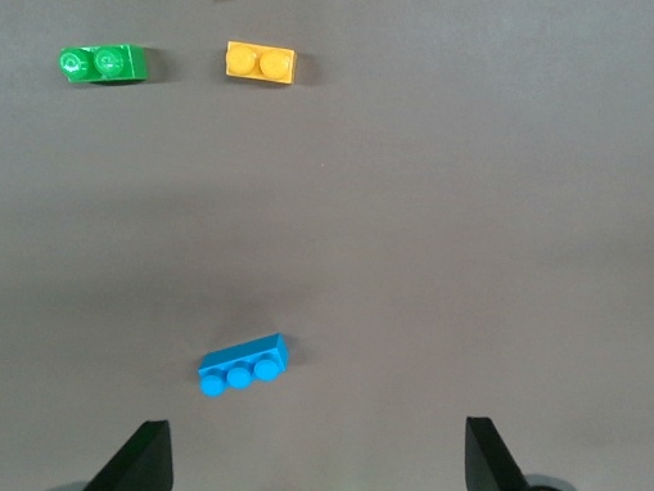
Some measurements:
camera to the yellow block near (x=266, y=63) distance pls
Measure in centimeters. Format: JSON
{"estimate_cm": 46.4}

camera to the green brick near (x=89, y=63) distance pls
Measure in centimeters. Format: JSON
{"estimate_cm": 45.5}

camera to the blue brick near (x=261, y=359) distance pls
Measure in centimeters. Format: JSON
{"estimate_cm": 55.1}

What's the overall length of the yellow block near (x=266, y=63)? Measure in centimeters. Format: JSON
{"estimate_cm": 6.4}

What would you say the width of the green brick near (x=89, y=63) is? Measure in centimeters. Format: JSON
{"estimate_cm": 3.2}

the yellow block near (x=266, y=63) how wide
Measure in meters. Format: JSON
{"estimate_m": 0.031}

